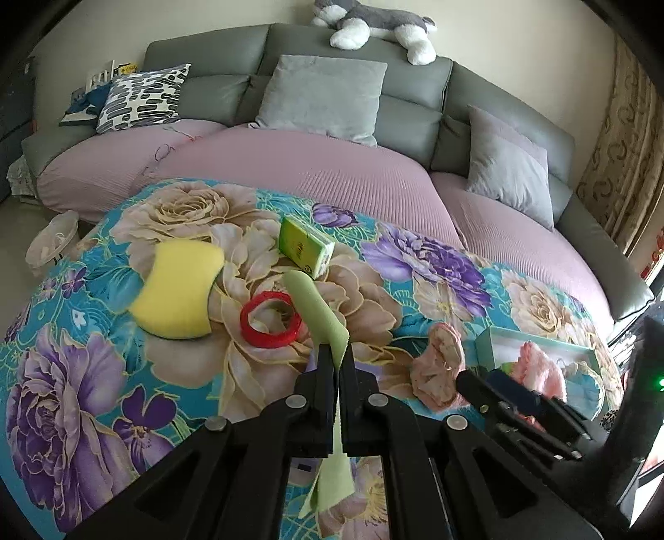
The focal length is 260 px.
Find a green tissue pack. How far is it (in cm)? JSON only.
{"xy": [310, 248], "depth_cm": 26.2}
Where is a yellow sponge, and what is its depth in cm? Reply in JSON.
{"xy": [169, 308], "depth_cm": 18.2}
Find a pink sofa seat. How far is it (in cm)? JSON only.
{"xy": [379, 182], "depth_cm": 50.6}
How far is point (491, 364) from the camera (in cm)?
21.5
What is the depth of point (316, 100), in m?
0.645
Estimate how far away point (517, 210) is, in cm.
65.7
